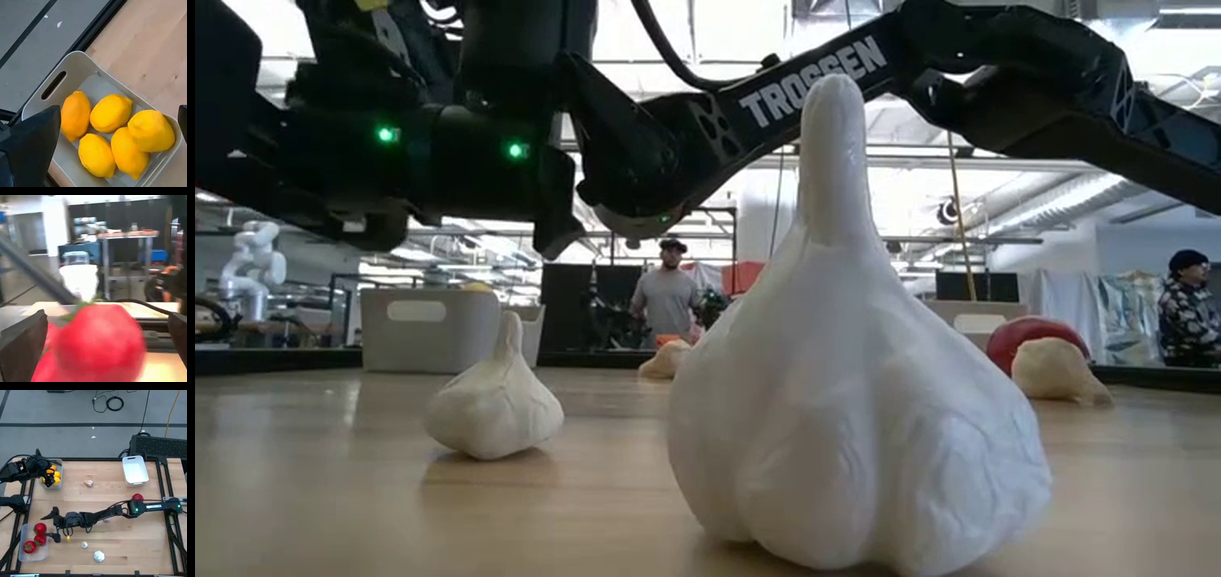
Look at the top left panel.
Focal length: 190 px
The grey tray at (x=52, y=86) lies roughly 0.214m from the fingertips.
